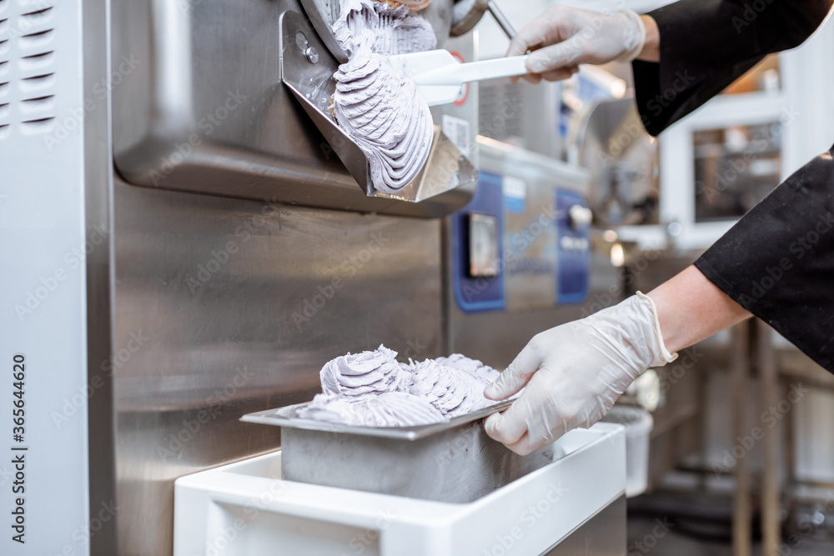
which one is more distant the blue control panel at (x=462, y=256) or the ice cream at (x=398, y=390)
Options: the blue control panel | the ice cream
the blue control panel
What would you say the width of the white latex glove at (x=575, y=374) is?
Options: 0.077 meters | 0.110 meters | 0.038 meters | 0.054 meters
0.110 meters
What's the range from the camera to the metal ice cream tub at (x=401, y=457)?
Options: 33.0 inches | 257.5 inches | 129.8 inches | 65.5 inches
33.0 inches
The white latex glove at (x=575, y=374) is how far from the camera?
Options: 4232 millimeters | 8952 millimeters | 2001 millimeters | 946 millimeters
946 millimeters
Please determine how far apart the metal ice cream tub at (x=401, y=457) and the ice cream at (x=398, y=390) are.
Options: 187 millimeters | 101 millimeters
101 millimeters
